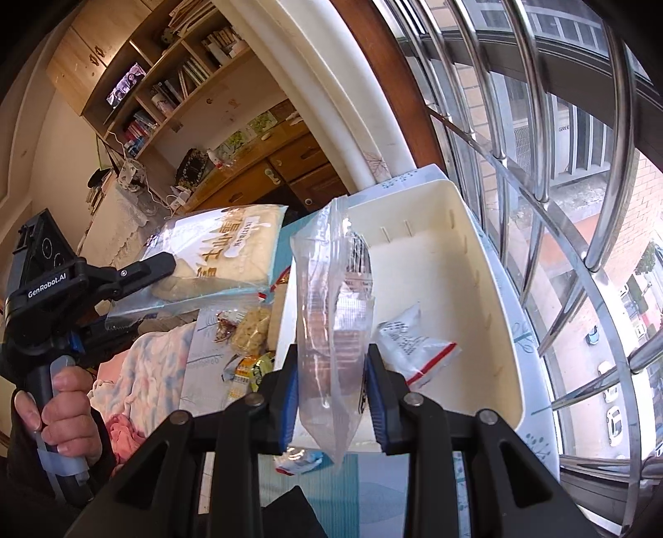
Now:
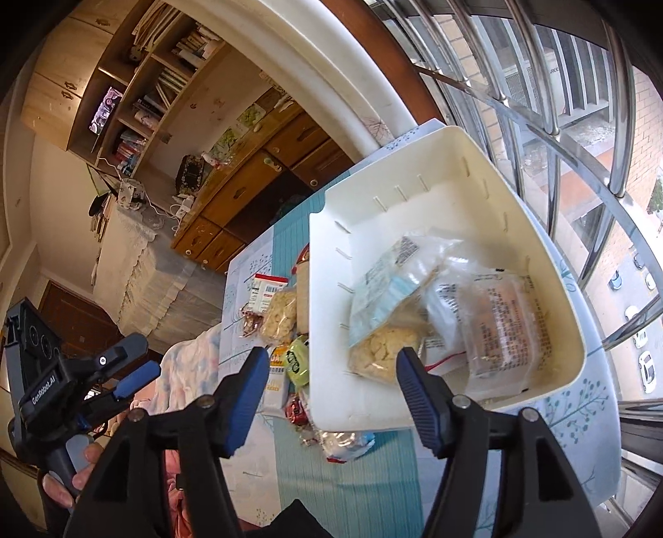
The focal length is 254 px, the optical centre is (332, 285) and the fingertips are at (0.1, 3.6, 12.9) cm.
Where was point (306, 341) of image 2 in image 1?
[272, 358]
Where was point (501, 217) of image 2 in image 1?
[474, 272]
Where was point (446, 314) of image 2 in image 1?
[401, 355]
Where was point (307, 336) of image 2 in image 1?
[274, 353]
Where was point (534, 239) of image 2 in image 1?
[496, 302]
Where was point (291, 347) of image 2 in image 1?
[258, 361]
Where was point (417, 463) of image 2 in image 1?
[359, 486]
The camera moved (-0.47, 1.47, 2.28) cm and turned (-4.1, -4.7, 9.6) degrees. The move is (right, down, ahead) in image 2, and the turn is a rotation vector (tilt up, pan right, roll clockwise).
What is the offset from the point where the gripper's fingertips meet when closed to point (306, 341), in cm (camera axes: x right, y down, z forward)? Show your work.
Same point in image 1: (272, 358)
Lens distortion: small
Corrected for the turn = (272, 358) rotated by (4.1, 4.7, -9.6) degrees = (305, 345)
Parallax in y = 345 - 341 = 4 px, too small to triangulate
Estimated depth ≈ 35.2 cm
Right of the camera ≈ -3.7 cm
Down from the camera ≈ 8.0 cm
Offset = (right, down, depth) - fingertips = (-3.7, 8.0, 35.2) - (0.1, 3.6, 12.9) = (-3.8, 4.4, 22.3) cm
If I closed now, would that point be between the fingertips? no
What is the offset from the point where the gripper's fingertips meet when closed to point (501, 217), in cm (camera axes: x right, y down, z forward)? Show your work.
Same point in image 1: (474, 272)
Lens distortion: too large to triangulate
Estimated depth ≈ 25.0 cm
Right of the camera ≈ 20.5 cm
Down from the camera ≈ -8.3 cm
Offset = (right, down, depth) - fingertips = (20.5, -8.3, 25.0) - (0.1, 3.6, 12.9) = (20.4, -11.9, 12.1) cm
If I closed now, would that point be between the fingertips? no
